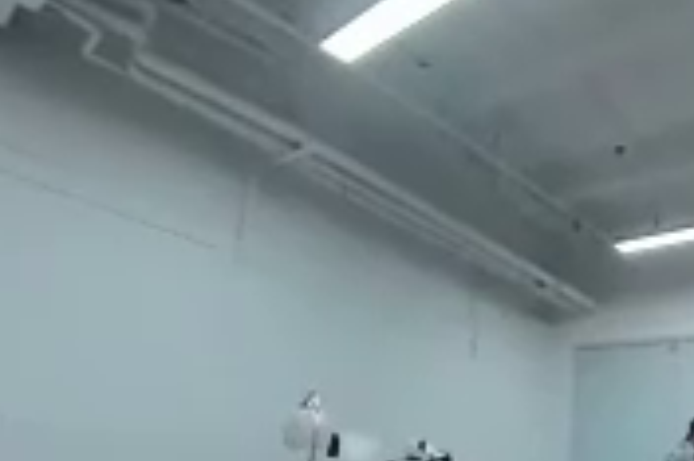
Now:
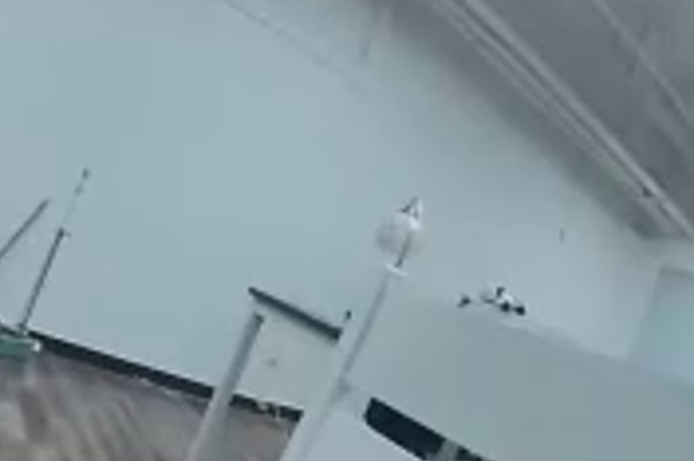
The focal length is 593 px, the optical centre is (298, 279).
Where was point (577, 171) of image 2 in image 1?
[470, 283]
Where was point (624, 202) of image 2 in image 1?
[524, 298]
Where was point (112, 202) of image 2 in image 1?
[17, 432]
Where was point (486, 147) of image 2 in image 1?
[378, 286]
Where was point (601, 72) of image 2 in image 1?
[468, 187]
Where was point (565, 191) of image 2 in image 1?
[464, 305]
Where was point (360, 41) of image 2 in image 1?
[233, 217]
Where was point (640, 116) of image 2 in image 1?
[515, 215]
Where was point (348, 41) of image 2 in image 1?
[222, 219]
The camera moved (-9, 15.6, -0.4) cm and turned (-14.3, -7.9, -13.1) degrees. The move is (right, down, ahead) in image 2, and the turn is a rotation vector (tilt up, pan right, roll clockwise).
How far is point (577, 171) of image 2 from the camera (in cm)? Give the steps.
Same point in image 1: (470, 283)
Lens distortion: too large to triangulate
Depth ≈ 490.3 cm
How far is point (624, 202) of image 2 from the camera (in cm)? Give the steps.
Same point in image 1: (524, 298)
Lens distortion: too large to triangulate
Depth ≈ 536.1 cm
